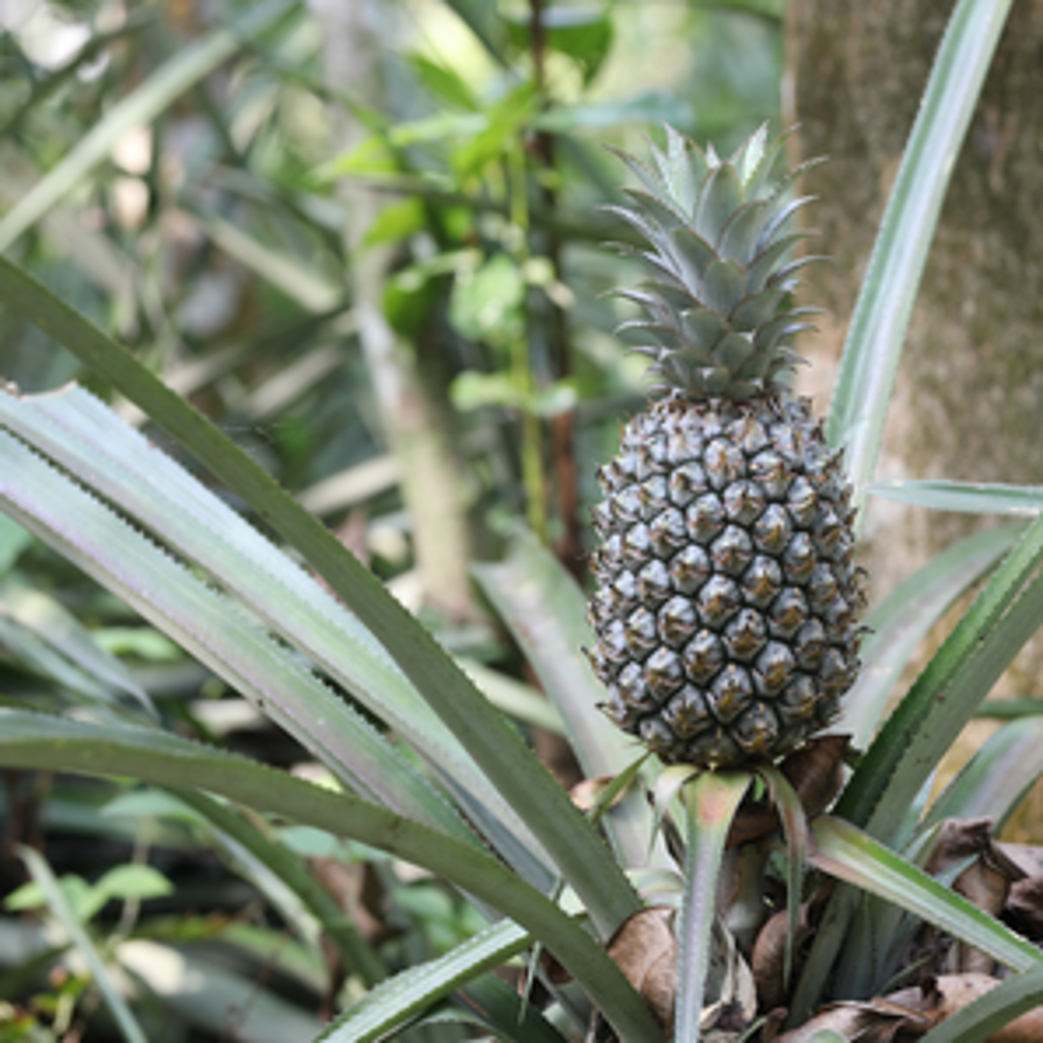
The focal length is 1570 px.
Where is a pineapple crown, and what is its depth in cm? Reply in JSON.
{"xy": [715, 267], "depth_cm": 69.7}
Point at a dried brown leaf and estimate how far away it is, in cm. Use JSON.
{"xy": [649, 960], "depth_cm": 65.3}
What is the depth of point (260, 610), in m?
0.696
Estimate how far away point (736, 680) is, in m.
0.678
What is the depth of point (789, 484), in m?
0.693
